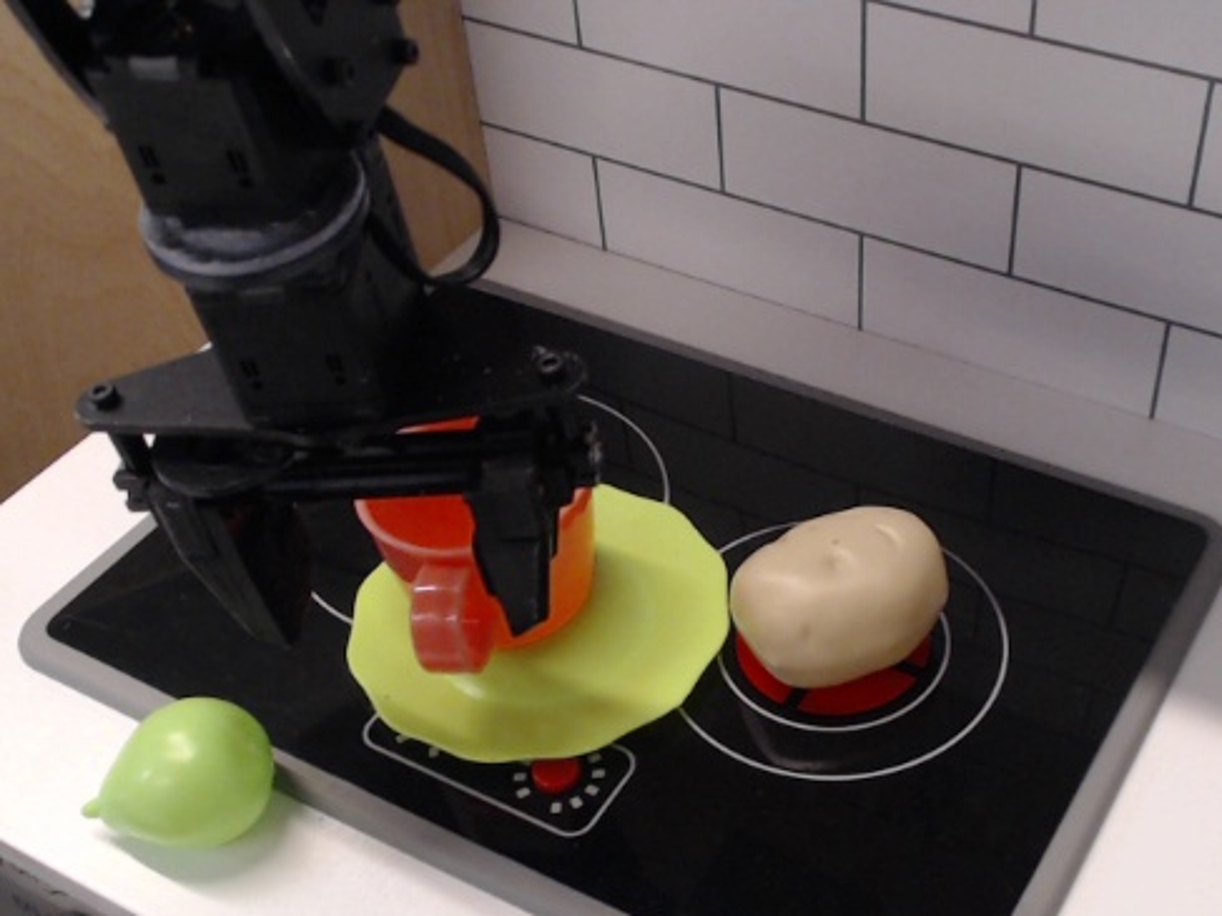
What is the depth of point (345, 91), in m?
0.254
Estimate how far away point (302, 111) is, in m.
0.254
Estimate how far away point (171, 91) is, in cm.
24.1
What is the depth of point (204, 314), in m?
0.276
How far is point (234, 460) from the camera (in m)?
0.320
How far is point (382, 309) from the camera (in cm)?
29.6
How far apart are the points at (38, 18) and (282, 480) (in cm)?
10.4
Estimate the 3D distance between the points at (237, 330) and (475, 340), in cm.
4.9
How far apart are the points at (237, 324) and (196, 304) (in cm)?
0.7
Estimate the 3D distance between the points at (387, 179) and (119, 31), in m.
0.066
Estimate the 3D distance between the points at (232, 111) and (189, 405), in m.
0.080
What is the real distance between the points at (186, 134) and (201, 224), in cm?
1.9
